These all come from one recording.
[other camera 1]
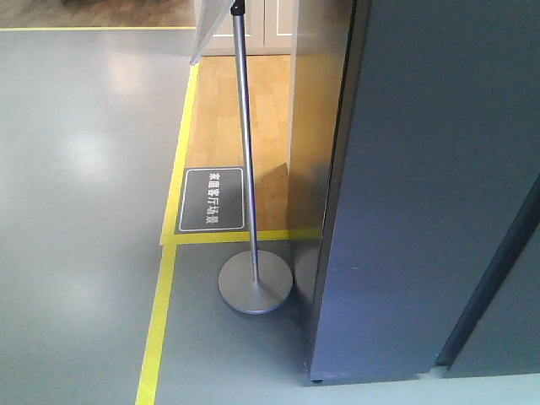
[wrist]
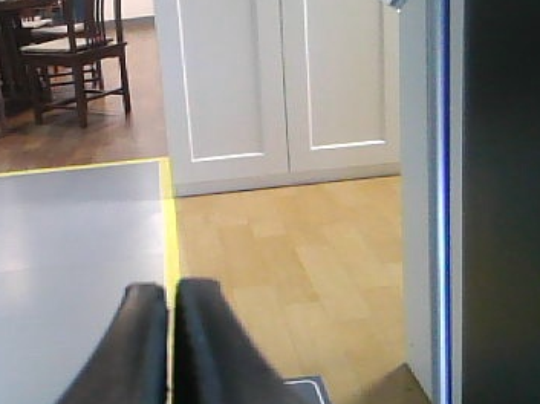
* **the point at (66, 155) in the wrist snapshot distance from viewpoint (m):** 3.7
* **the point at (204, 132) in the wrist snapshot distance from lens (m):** 3.0
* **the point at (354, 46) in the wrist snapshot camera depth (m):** 2.9
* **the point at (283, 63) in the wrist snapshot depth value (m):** 2.9
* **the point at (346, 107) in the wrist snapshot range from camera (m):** 3.0
